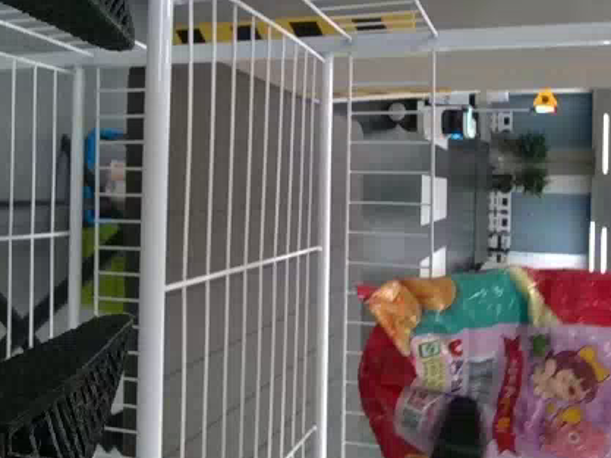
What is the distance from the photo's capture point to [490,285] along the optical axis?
0.318 m

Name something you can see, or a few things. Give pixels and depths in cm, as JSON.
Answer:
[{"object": "snack bag", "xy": [576, 386], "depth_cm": 29.5}]

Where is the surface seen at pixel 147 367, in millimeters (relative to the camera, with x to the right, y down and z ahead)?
(-75, 66, 290)

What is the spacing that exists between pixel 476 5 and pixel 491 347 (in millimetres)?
1315

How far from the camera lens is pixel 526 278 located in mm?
319

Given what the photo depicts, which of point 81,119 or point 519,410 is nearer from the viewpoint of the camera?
point 519,410

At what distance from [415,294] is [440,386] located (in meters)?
0.054

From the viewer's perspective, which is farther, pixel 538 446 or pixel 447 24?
pixel 447 24

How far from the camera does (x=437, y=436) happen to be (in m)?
0.326

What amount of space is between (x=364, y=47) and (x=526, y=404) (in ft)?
1.055

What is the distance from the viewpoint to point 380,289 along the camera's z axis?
315 mm

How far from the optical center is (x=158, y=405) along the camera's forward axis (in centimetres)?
29.5

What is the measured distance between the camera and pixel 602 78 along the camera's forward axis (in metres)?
1.810

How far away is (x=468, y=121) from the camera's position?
13.889ft

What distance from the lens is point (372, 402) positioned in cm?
35.7

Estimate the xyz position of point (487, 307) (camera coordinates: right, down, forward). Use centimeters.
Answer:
(10.0, 4.3, 31.3)

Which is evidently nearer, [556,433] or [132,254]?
[556,433]

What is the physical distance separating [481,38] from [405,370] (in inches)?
11.22
